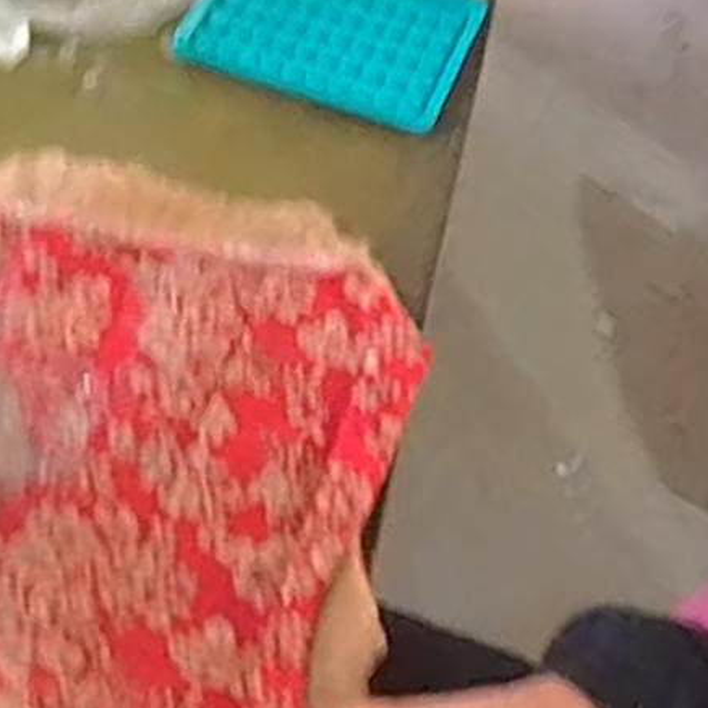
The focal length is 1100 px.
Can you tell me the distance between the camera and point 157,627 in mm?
367

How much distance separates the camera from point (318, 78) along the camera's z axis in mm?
498

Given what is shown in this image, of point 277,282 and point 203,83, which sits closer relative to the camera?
point 277,282

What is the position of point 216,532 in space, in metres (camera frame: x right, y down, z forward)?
(-0.047, 0.060, 0.385)

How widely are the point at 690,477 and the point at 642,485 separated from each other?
5.3 centimetres

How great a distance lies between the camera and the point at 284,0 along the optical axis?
528 mm

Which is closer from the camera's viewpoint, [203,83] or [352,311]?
[352,311]

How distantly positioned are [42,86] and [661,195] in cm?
104.1

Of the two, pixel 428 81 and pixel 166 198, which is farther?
pixel 428 81

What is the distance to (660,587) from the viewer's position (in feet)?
3.539

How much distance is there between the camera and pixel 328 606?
0.370 m

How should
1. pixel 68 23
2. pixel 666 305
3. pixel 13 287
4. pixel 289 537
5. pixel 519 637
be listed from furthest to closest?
pixel 666 305 > pixel 519 637 > pixel 68 23 > pixel 13 287 > pixel 289 537

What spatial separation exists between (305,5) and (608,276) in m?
0.850

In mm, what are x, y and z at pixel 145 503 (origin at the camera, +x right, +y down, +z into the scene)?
(-73, 51, 388)

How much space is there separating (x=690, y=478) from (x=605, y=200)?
1.201ft

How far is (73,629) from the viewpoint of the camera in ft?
1.191

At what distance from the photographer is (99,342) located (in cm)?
41.8

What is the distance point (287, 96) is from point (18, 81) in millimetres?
126

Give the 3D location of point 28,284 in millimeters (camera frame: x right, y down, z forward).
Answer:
(-127, -27, 425)

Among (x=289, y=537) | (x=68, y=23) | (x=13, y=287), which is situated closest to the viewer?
(x=289, y=537)

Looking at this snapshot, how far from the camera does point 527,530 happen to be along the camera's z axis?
1147mm

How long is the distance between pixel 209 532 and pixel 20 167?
17.2 centimetres

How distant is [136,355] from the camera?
416 mm
